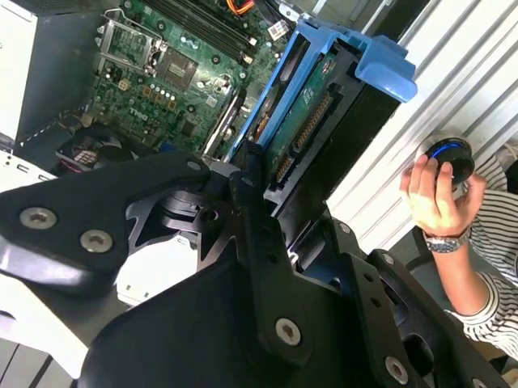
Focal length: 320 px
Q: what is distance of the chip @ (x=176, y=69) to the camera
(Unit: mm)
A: 412
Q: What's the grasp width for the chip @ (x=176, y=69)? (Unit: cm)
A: 4.2
